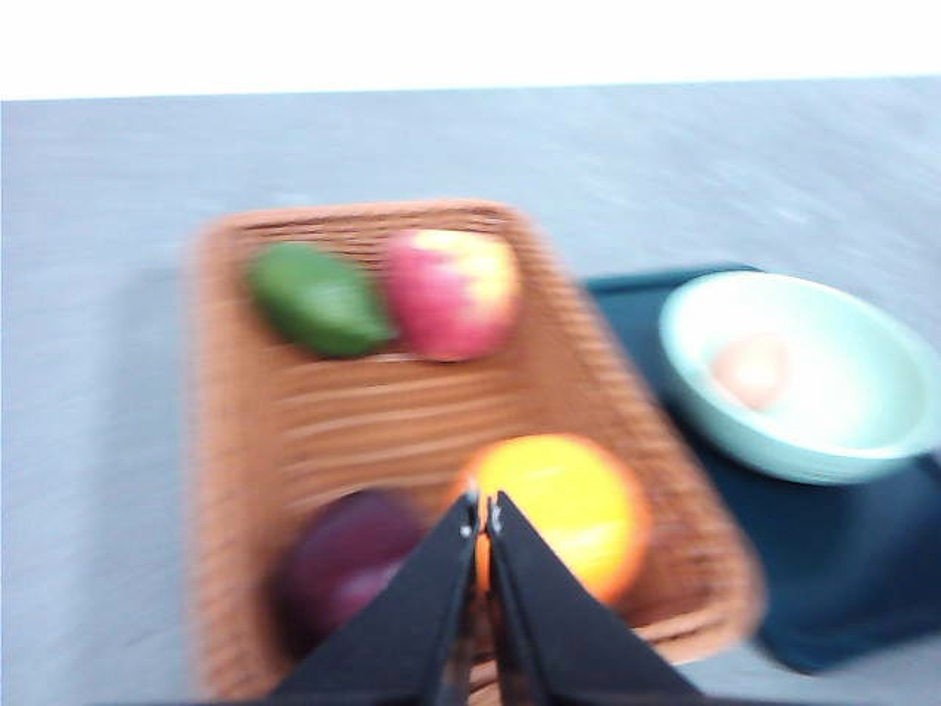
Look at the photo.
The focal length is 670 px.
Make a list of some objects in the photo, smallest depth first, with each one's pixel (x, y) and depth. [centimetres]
orange fruit: [582, 500], 25.9 cm
dark blue tray: [852, 571], 32.8 cm
brown tray: [285, 433], 33.9 cm
red yellow apple: [452, 296], 34.6 cm
light green bowl: [860, 397], 38.3 cm
brown egg: [755, 368], 39.2 cm

